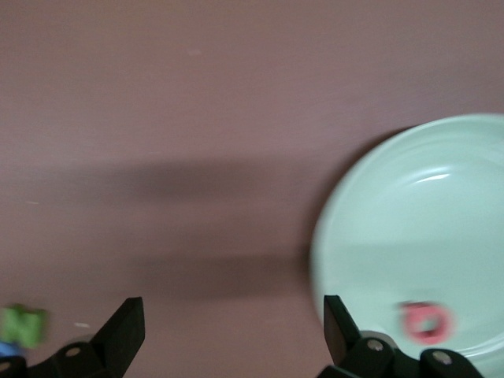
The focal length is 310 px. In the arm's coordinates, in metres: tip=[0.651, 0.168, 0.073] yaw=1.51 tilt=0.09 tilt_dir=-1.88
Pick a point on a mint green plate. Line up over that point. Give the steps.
Mint green plate: pixel (410, 230)
Where the gripper would land: (248, 257)
Offset right in the image ≈ 0.122 m
Offset up in the image ≈ 0.022 m
Image right, in the arm's axes = (cos(yaw), sin(yaw)) = (cos(1.51), sin(1.51)) = (0.061, 0.998)
Image up, in the arm's axes = (-sin(yaw), cos(yaw)) = (-0.998, 0.061)
Move = offset right × image right + offset up × image up = 0.122 × (0.061, 0.998) + 0.022 × (-0.998, 0.061) = (-0.015, 0.123) m
Goal = tip + move = (0.651, 0.168) + (-0.015, 0.123) = (0.636, 0.291) m
Length of the move = √((-0.015)² + 0.123²) = 0.124 m
Lined up before moving (within 0.02 m)? 0.124 ≥ 0.02, so no
